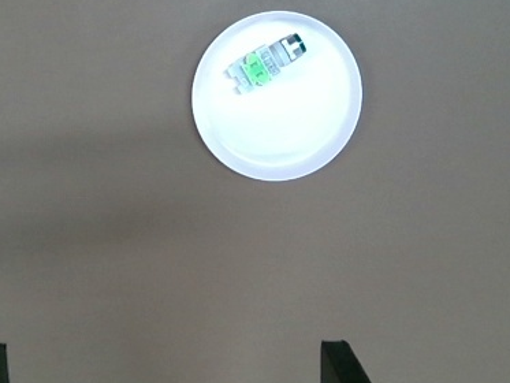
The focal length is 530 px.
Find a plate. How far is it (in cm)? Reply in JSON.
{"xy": [280, 130], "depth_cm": 59.7}
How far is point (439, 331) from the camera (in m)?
0.647
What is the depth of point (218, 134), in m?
0.597
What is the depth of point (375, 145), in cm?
60.0
